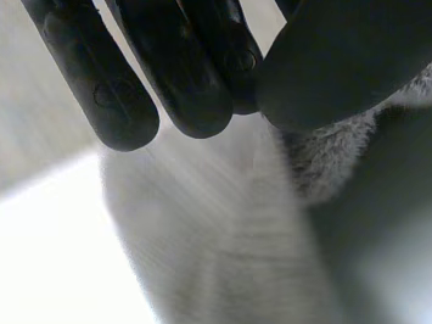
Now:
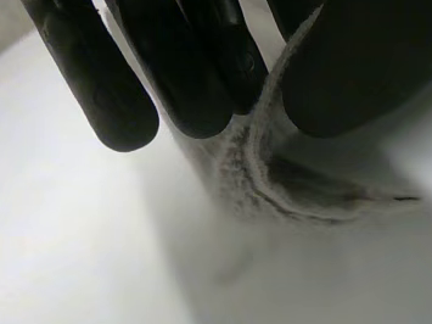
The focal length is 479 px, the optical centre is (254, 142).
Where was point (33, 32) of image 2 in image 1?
[45, 173]
